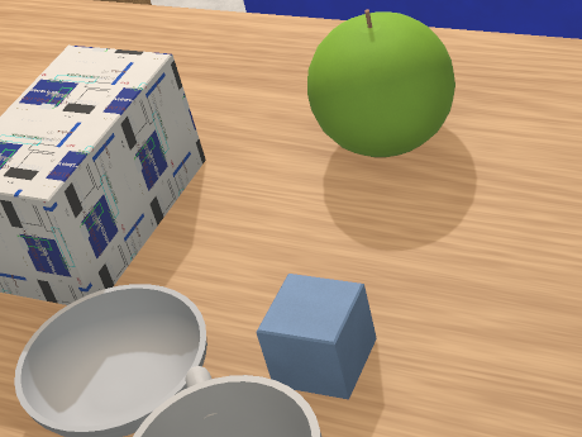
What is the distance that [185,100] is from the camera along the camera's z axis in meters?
0.675

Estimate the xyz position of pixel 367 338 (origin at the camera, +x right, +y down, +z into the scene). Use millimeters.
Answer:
(36, 56, 555)

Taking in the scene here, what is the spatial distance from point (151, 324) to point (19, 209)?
8.6cm

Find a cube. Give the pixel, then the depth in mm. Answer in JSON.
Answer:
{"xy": [318, 335], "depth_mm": 524}

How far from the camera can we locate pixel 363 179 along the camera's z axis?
0.662 meters

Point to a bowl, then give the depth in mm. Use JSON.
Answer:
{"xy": [110, 360], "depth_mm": 589}

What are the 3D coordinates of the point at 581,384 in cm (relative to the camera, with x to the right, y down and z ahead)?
(12.8, 7.3, 52.2)

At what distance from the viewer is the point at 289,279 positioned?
0.555m

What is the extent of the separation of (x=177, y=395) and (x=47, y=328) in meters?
0.169

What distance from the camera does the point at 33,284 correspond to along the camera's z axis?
0.631m

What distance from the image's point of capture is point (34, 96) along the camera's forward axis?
2.133ft

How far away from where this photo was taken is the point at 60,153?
1.980ft

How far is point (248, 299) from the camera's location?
0.607 meters

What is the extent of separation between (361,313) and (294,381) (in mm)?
44

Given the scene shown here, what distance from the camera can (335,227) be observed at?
63.6cm
